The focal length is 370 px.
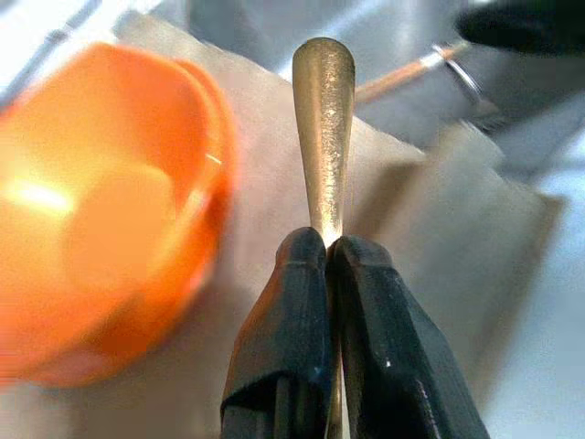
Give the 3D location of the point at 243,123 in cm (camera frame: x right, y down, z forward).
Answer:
(-3.6, -6.7, 25.0)

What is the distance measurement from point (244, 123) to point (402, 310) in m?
0.209

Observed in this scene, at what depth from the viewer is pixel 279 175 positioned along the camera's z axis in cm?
22.3

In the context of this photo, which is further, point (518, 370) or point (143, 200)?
point (143, 200)

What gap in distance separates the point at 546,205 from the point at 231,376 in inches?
7.02

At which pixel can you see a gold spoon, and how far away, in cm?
(324,137), 11.2 cm

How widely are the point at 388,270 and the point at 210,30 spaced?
1.221 feet

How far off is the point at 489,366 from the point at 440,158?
100 mm

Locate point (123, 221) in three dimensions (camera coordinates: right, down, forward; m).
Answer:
(-0.113, -0.001, 0.245)

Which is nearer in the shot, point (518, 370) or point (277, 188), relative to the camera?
point (518, 370)

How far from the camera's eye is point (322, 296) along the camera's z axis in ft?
0.234

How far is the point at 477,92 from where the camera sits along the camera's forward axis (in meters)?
0.438

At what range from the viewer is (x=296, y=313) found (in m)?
0.066

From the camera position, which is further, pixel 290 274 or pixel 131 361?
pixel 131 361

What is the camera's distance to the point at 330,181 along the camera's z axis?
11.0 centimetres

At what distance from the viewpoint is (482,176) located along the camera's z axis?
7.29 inches

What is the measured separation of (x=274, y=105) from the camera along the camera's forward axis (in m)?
0.247

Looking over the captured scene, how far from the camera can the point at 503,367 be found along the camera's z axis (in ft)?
0.550
